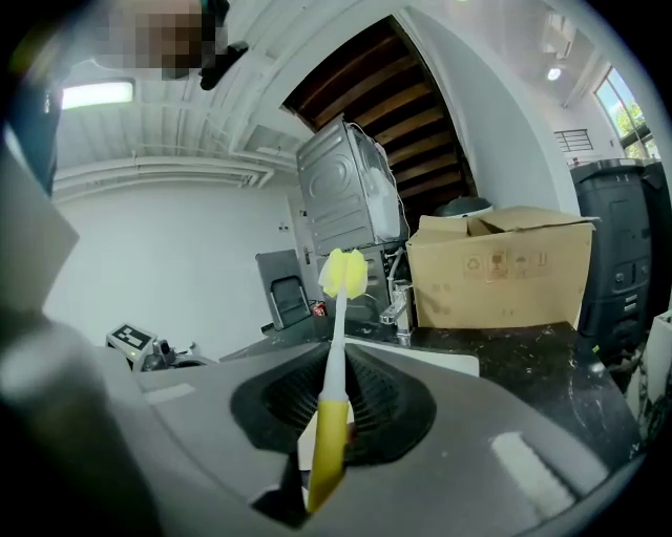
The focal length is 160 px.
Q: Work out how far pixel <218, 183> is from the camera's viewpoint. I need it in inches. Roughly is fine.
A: ~69 in
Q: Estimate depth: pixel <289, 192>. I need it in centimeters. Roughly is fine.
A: ~270 cm
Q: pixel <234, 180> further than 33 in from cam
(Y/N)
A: Y
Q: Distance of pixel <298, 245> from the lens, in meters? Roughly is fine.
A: ~2.74 m
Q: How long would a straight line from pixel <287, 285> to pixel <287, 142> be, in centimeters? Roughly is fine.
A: ~205 cm
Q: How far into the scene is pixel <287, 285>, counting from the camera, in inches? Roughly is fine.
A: ~89 in
